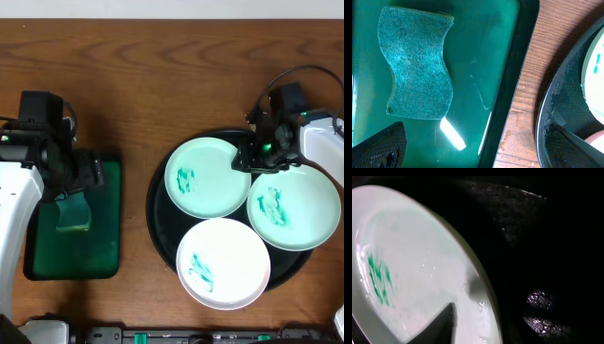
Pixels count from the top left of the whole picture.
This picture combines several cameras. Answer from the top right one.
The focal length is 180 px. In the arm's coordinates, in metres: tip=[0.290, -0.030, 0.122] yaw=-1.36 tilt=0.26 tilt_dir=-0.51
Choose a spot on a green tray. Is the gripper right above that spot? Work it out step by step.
Green tray: at (486, 40)
Going straight down, the gripper lands at: (457, 68)
Error right in the image ≈ 0.035 m
Error up in the image ≈ 0.033 m
Image right, in the arm's axes = (cos(yaw), sin(yaw)) = (cos(-1.36), sin(-1.36)) = (0.209, -0.978)
Image up, in the arm's axes = (-sin(yaw), cos(yaw)) = (0.978, 0.209)
Move = error right × image right + error up × image up = 0.035 × (0.209, -0.978) + 0.033 × (0.978, 0.209) = (0.040, -0.027) m
New position = tip + move = (0.290, -0.030) + (0.040, -0.027) = (0.330, -0.057) m
Distance to move = √(0.040² + (-0.027)²) = 0.048 m
Lined up (within 0.02 m)? 0.048 ≥ 0.02, so no
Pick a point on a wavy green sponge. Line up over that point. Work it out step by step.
Wavy green sponge: at (415, 65)
Going straight down, the gripper lands at: (457, 68)
Error right in the image ≈ -0.043 m
Error up in the image ≈ 0.012 m
Image right, in the arm's axes = (cos(yaw), sin(yaw)) = (cos(-1.36), sin(-1.36)) = (0.209, -0.978)
Image up, in the arm's axes = (-sin(yaw), cos(yaw)) = (0.978, 0.209)
Move = error right × image right + error up × image up = -0.043 × (0.209, -0.978) + 0.012 × (0.978, 0.209) = (0.003, 0.045) m
New position = tip + move = (0.290, -0.030) + (0.003, 0.045) = (0.293, 0.015) m
Distance to move = √(0.003² + 0.045²) = 0.045 m
Lined up before the move (within 0.02 m)? 0.045 ≥ 0.02, so no
